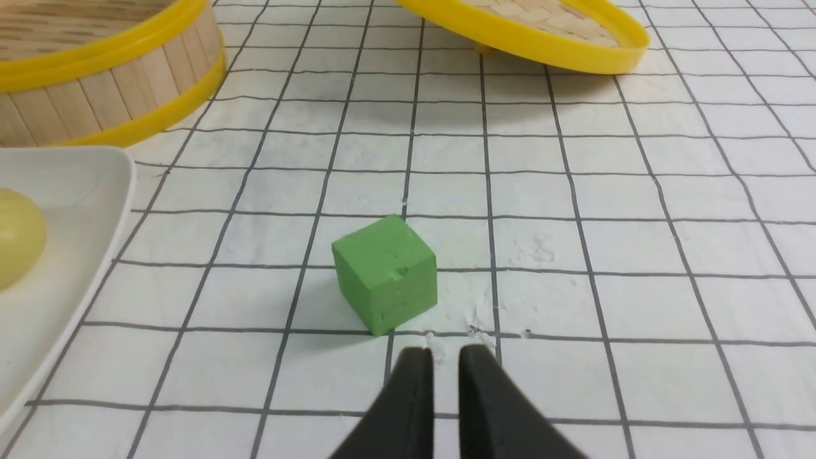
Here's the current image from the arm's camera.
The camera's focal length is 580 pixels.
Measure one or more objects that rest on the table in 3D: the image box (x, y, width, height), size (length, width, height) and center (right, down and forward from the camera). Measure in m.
- green cube: [332, 215, 105, 122]; [0.036, 0.034, 0.037]; [-0.011, 0.024, 0.266] m

